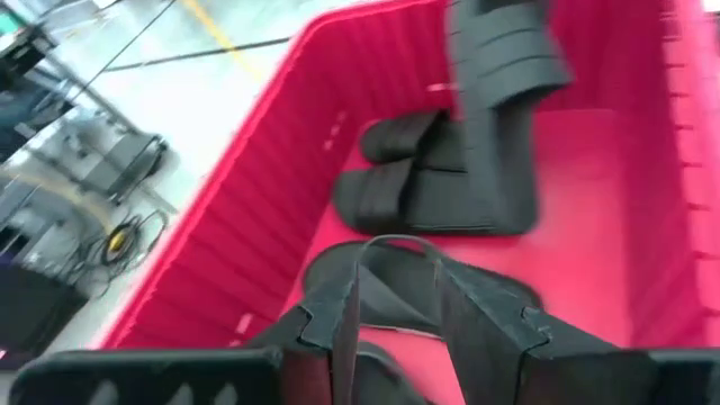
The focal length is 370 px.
TCP to the wide strap at x=378, y=207 along tool axis ... 34.1 cm
forward gap from the fingertips along the gripper's axis to the black slide at x=396, y=276 ... 29.0 cm
